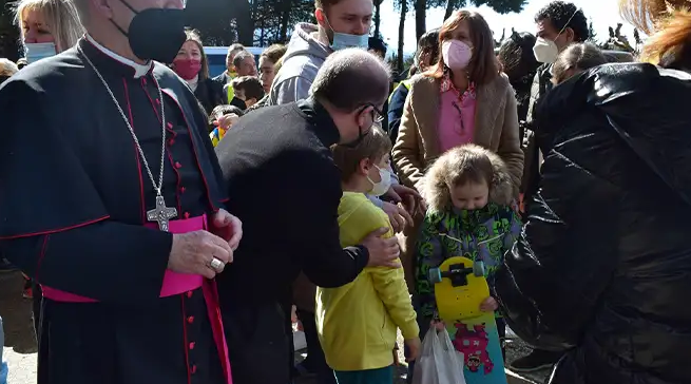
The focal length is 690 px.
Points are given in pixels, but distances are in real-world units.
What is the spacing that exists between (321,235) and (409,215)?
1039 millimetres

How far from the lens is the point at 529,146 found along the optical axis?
4.37 metres

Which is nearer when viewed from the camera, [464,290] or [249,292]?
[249,292]

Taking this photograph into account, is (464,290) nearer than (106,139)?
No

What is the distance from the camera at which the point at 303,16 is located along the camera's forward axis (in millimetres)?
24831

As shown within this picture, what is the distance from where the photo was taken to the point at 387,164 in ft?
9.97

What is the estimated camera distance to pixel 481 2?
23057 mm

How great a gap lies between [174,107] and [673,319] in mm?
1319

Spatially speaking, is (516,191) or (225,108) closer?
(516,191)

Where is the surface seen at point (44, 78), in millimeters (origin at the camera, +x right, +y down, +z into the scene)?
(-688, -260, 1577)

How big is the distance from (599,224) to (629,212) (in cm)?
6

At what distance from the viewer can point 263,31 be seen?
24.8 metres

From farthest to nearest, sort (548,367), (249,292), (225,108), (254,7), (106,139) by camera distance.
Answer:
(254,7), (225,108), (548,367), (249,292), (106,139)

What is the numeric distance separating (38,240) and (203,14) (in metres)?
22.4

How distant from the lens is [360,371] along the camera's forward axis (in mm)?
2781

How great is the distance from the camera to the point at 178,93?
1.94 meters

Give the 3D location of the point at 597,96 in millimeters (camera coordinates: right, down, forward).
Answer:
(439, -166, 1184)

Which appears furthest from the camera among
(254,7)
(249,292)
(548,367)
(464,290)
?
(254,7)

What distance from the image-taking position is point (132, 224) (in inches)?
64.7

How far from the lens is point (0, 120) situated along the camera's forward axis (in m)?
1.56

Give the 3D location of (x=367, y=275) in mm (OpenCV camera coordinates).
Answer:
(89, 334, 2758)

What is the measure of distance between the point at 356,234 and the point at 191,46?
291 centimetres

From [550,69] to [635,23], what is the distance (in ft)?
8.18
